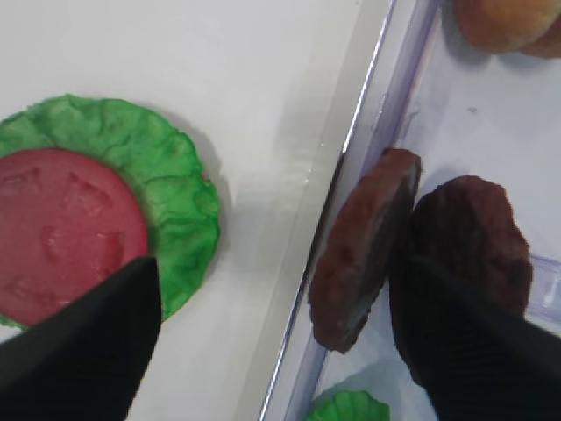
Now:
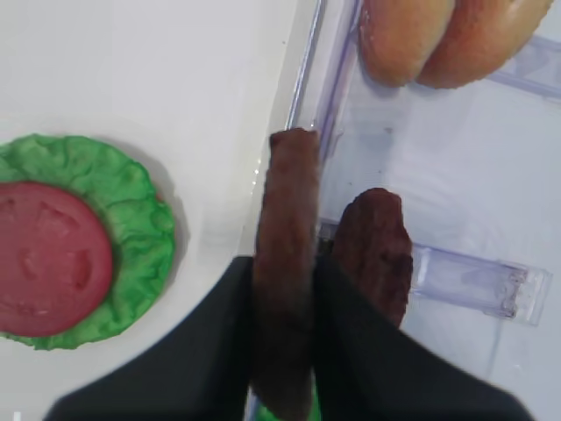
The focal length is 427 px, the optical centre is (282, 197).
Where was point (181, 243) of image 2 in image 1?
[224, 229]
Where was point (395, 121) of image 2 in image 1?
[481, 100]
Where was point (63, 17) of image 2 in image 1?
out of view
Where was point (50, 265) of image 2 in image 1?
[77, 247]
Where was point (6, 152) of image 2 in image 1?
[35, 113]
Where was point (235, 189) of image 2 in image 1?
[289, 171]
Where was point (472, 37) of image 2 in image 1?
out of view
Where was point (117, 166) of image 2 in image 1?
[160, 136]
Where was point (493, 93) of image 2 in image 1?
out of view
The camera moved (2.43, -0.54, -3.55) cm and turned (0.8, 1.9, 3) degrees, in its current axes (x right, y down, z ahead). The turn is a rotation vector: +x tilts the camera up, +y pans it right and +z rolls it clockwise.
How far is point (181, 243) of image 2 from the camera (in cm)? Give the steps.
Match in image 1: (224, 229)
Lens distortion: small
With the camera's turn undone = (224, 229) rotated by (-0.8, -1.9, -3) degrees = (211, 239)
Shift in x = 211 - 181 = 30 px
Pixels from centre = 211 - 282 = -71 px
Depth = (focal length × move right - pixels from centre × move ahead) / shift = (427 × 2.43 - (-71) × (-3.55)) / 30 = (1037.61 - 252.05) / 30 = 785.56 / 30 = 26.2 cm
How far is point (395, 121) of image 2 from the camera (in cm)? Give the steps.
Match in image 1: (481, 100)
Lens distortion: small
With the camera's turn undone = (481, 100) rotated by (-0.8, -1.9, -3) degrees = (458, 98)
Shift in x = 458 - 395 = 63 px
Pixels from centre = 458 - 282 = 176 px
Depth = (focal length × move right - pixels from centre × move ahead) / shift = (427 × 2.43 - 176 × (-3.55)) / 63 = (1037.61 - (-624.8)) / 63 = 1662.41 / 63 = 26.4 cm
